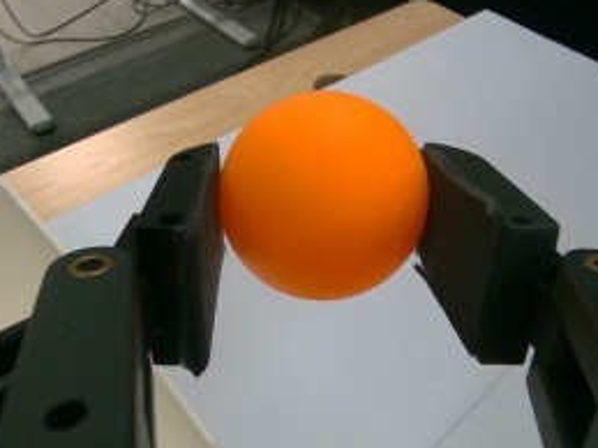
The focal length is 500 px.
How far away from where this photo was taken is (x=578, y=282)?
7.2cm

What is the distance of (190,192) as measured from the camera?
0.090 m

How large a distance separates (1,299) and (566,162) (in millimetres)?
456

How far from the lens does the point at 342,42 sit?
624mm

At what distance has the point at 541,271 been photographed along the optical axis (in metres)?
0.082

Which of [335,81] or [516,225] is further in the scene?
[335,81]

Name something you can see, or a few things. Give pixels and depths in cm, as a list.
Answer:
- ball (326,195): 9.3 cm

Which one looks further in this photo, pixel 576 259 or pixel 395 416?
pixel 395 416

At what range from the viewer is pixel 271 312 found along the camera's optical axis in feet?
1.106

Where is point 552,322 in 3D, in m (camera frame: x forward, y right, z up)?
(0.078, 0.039, -0.015)

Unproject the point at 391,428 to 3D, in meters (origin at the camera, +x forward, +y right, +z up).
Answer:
(0.291, 0.054, -0.119)

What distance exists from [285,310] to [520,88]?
1.222 feet

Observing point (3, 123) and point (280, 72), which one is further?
point (3, 123)

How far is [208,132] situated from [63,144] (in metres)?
1.155

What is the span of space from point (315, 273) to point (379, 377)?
23.4 cm

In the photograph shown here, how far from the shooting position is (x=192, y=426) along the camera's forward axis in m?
0.146

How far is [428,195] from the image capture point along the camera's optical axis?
105mm

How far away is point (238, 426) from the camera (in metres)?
0.286
